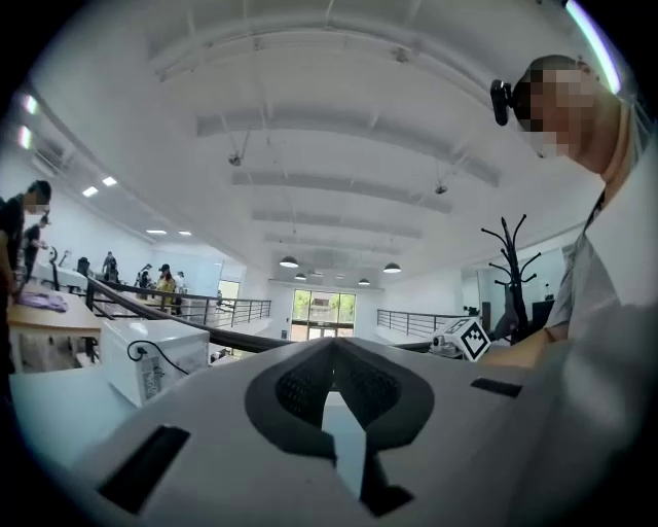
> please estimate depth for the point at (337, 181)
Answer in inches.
121.6 in.
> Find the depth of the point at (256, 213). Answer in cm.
417.9 cm.
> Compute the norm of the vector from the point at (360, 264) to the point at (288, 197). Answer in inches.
Best guess: 162.9 in.
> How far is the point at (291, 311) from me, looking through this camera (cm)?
About 642.3 cm from the camera.
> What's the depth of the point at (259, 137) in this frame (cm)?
I'd say 196.1 cm.
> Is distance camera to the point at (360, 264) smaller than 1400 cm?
yes
